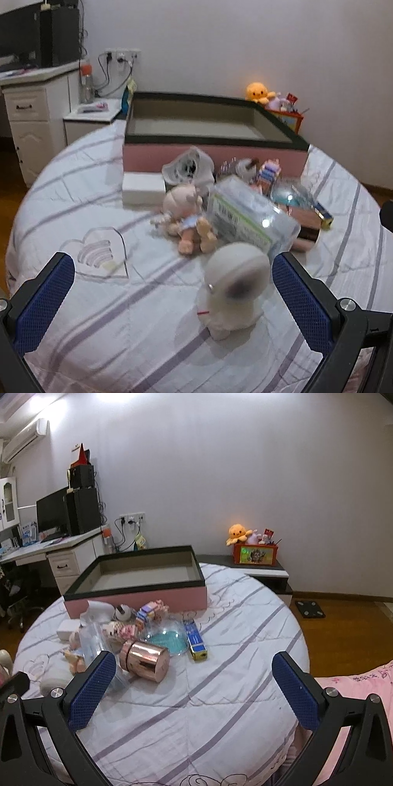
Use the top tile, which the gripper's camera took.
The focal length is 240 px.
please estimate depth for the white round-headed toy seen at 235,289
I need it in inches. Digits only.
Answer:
5.7
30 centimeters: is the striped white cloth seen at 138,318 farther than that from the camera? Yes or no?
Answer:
no
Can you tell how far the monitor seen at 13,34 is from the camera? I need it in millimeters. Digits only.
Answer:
971
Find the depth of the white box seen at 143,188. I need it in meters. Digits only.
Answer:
0.264
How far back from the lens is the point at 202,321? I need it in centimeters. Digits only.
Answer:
16.5
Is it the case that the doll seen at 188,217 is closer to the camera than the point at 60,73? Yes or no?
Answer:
yes
